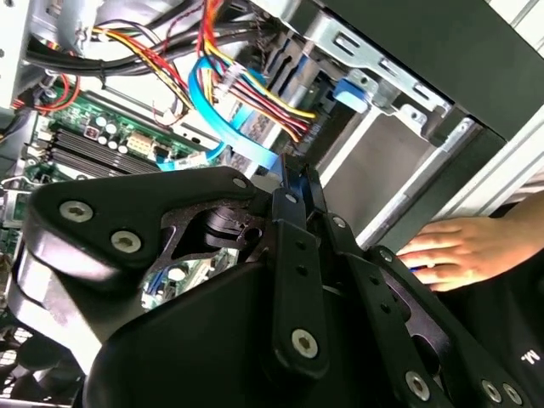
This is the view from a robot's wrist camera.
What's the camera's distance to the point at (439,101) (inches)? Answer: 6.3 inches
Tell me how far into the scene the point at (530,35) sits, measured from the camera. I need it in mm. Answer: 319 millimeters
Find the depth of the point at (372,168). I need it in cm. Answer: 25.8 centimeters
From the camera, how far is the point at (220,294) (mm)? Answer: 76 millimeters
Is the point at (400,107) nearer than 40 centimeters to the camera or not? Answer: yes
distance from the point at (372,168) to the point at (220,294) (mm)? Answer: 208 millimeters
